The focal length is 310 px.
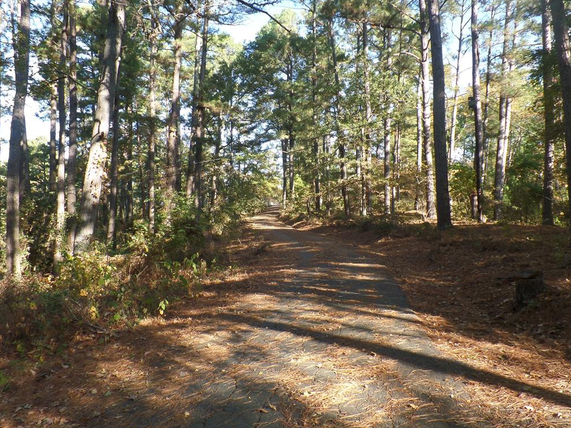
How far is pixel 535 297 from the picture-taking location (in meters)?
4.45

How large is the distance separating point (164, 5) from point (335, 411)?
927 cm

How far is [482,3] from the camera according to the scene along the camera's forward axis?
14561 millimetres

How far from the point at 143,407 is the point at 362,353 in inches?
90.5

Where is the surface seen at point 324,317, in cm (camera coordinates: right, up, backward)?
(60, -160, -479)

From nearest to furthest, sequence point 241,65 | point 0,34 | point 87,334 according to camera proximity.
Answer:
1. point 87,334
2. point 0,34
3. point 241,65

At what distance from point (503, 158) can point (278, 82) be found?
15088 mm

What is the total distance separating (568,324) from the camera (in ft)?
12.7

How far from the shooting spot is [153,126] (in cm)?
1594

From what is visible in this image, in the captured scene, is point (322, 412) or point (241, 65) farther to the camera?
point (241, 65)

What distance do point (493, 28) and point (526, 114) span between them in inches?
493

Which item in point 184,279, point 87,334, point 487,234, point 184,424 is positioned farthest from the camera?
point 487,234

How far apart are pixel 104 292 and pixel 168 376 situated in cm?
257

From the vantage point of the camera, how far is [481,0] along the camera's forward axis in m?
14.5

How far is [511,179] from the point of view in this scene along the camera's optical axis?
2144cm

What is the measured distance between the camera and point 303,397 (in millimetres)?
2803

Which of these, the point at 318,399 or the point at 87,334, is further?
the point at 87,334

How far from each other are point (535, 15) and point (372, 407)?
48.1ft

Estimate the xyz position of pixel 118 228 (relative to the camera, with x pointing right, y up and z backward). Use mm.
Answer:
(-12231, -1047, -22673)

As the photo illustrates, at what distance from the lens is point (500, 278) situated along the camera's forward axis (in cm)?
513

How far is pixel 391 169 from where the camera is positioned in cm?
1836

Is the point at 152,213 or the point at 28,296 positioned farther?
the point at 152,213

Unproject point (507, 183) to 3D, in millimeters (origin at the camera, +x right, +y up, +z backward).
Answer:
(15527, 2125, -21429)
